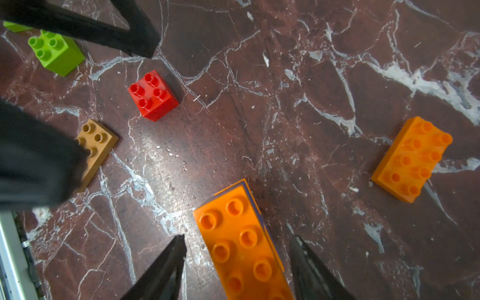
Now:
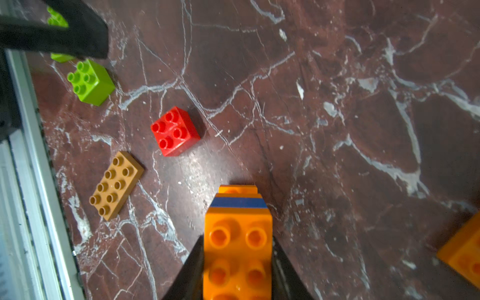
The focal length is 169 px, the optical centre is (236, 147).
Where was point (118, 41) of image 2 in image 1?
[89, 14]
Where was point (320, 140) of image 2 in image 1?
[284, 99]
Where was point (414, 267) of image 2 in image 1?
[357, 190]
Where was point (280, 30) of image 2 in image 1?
[248, 12]
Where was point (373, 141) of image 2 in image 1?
[322, 97]
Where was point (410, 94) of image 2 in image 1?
[344, 62]
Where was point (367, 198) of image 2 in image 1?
[321, 141]
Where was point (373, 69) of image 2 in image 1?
[318, 44]
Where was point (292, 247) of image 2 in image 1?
[266, 191]
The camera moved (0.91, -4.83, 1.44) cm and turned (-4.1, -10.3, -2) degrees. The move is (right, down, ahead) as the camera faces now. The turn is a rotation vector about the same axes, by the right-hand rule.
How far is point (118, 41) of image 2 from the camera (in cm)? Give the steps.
Match in image 1: (89, 14)
Lens distortion: small, but non-square pixels can throw off triangulation
Depth ≈ 19.6 cm
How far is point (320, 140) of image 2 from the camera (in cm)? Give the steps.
Match in image 1: (284, 99)
Lens distortion: small
Without the rotation = (284, 99) rotated by (4.1, 10.3, 2) degrees = (323, 84)
Parallax in y = 84 - 140 = -56 px
Pixels from centre = 84 - 147 = -63 px
Depth = (focal length · move down - pixels from centre · move ahead) / parallax = (169 · (-4.83) - (-63) · 1.44) / (-56) = (-816.27 - (-90.72)) / (-56) = -725.55 / (-56) = 13.0 cm
